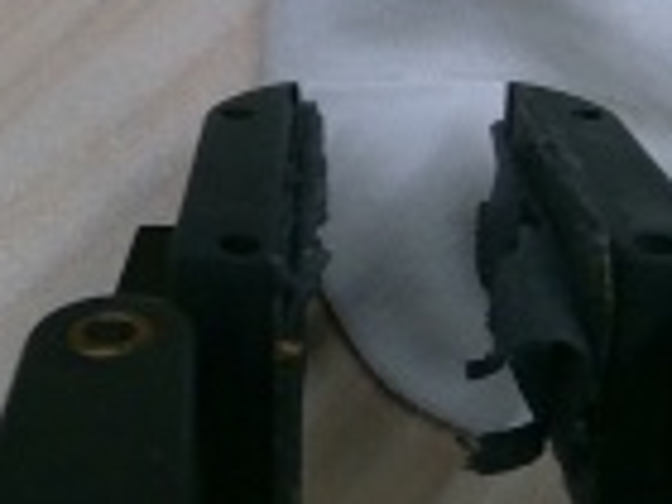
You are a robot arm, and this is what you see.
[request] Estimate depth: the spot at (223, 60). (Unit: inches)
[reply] 4.7
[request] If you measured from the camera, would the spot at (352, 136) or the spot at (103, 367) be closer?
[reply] spot at (103, 367)
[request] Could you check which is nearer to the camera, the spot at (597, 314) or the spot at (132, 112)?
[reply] spot at (597, 314)
